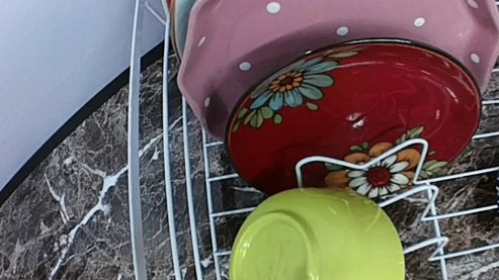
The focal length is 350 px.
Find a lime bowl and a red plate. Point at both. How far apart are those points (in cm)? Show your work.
Lime bowl: at (319, 261), depth ~ 16.7 cm
Red plate: at (350, 99), depth ~ 18.8 cm
Offset across the image ~ 8.7 cm
Depth offset = 18.8 - 16.7 = 2.1 cm
Distance = sqrt(offset across the image**2 + depth offset**2) = sqrt(8.7**2 + 2.1**2) = 8.9 cm
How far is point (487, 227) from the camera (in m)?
0.267
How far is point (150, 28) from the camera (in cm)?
31.9
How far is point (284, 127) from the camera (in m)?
0.205
